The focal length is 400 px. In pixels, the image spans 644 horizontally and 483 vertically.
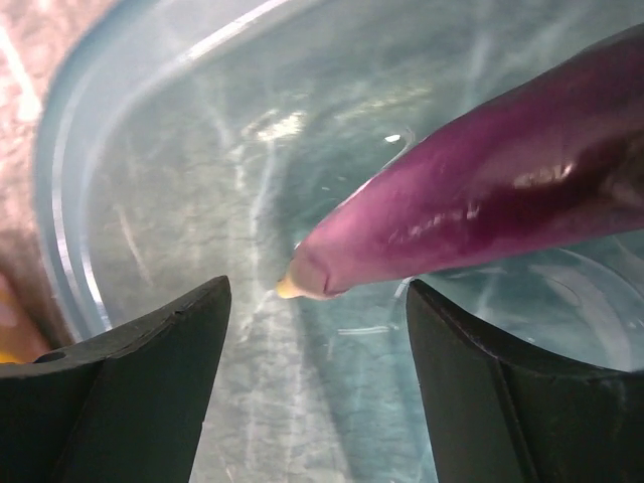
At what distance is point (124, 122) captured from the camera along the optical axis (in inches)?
7.79

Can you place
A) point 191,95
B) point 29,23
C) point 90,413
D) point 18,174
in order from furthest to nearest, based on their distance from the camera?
point 18,174
point 29,23
point 191,95
point 90,413

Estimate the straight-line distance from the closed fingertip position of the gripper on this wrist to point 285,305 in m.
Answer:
0.054

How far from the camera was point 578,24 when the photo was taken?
111mm

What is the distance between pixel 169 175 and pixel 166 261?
0.053 meters

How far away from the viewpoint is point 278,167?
0.170 m

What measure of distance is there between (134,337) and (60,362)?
1.9 centimetres

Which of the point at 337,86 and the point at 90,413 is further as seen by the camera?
the point at 337,86

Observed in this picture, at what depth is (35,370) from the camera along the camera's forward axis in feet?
0.209

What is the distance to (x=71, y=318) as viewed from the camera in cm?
29.3

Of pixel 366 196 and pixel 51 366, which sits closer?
pixel 51 366

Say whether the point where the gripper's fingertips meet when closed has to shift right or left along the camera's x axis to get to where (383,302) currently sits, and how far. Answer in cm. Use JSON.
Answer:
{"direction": "right", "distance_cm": 2.9}

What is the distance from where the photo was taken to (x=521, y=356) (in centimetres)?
7.7

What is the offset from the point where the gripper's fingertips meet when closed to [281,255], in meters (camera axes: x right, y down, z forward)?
(-0.018, -0.011, 0.038)

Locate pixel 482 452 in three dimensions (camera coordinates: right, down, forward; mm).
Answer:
(29, 40, 74)

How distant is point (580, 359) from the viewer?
0.480ft

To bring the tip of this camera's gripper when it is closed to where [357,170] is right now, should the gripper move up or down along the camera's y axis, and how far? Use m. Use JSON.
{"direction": "up", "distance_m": 0.045}

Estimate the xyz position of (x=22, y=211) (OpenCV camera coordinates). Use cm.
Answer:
(-21.1, -1.9, 26.8)

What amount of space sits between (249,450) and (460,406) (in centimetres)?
21.9

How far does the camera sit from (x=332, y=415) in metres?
0.214

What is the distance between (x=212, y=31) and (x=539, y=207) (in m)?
0.140

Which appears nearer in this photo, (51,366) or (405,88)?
(51,366)

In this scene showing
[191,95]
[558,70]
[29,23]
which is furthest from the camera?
[29,23]

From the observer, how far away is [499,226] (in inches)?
4.01

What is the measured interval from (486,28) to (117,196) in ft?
0.655

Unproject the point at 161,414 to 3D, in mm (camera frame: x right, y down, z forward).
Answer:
(-39, 41, 91)

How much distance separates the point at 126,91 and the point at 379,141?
130 mm
